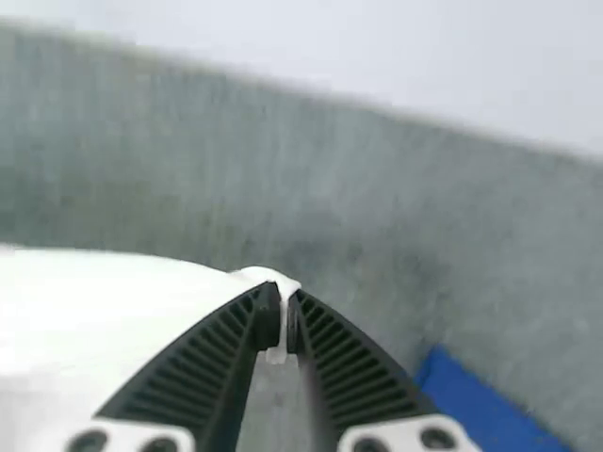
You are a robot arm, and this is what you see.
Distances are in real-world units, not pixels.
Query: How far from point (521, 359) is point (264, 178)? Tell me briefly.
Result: I'd say 0.253 meters.
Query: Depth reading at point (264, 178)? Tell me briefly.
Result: I'd estimate 0.366 meters.
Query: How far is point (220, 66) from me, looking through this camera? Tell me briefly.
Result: Roughly 0.393 meters.
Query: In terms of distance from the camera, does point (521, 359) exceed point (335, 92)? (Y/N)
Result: N
